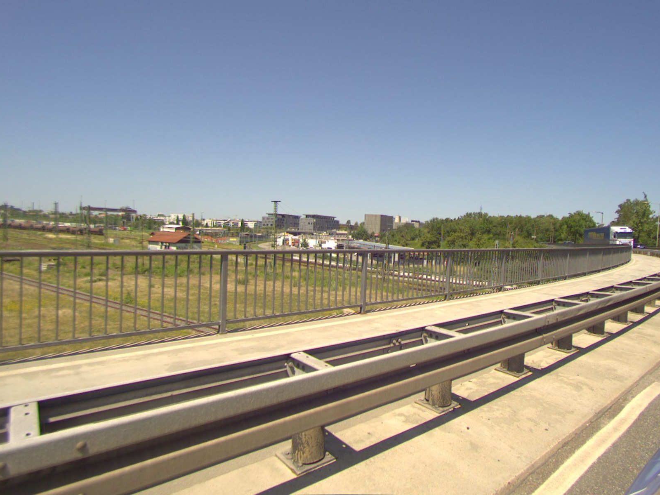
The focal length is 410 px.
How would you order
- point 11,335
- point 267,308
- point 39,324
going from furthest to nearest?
point 267,308
point 39,324
point 11,335

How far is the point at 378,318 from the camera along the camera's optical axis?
1774 inches

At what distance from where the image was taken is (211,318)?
42.4 m

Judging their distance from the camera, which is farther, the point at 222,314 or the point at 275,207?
the point at 275,207

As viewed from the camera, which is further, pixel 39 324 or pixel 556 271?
pixel 39 324

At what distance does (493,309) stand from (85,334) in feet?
120

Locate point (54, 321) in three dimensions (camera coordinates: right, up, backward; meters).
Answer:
(-25.21, -6.54, -38.66)

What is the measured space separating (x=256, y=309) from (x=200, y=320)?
685cm

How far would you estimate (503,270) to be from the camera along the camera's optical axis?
31.2 ft

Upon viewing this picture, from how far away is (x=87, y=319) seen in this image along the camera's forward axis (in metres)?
40.0

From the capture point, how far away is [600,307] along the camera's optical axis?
498 centimetres

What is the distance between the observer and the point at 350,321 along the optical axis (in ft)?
142

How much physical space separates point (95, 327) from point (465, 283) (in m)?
37.5

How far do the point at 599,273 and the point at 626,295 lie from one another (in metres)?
11.2

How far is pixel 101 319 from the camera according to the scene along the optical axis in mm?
39756

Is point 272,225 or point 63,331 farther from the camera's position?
point 272,225

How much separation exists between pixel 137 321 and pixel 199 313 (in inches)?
247

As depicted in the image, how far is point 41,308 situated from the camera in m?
43.4

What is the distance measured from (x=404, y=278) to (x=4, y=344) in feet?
118

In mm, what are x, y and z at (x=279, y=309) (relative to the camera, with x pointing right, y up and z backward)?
(-5765, -6934, -47761)

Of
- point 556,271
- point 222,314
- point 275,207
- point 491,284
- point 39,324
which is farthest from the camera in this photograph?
point 275,207

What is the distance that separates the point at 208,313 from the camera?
44.4 metres

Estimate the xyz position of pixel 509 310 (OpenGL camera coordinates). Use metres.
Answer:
(3.17, -1.07, -7.11)
